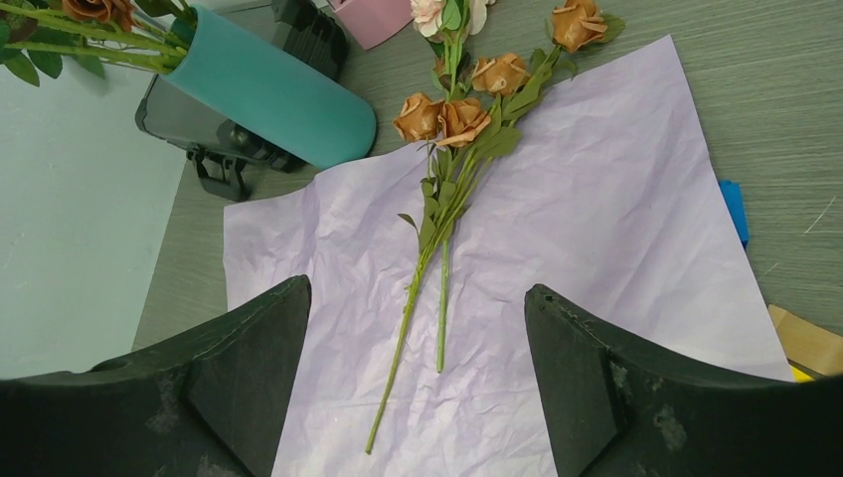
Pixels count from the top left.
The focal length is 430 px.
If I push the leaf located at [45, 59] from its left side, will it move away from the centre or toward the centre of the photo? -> Toward the centre
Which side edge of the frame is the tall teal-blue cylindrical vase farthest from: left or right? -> Right
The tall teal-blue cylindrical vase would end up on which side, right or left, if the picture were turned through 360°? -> Left
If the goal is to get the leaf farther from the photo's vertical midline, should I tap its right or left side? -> Right
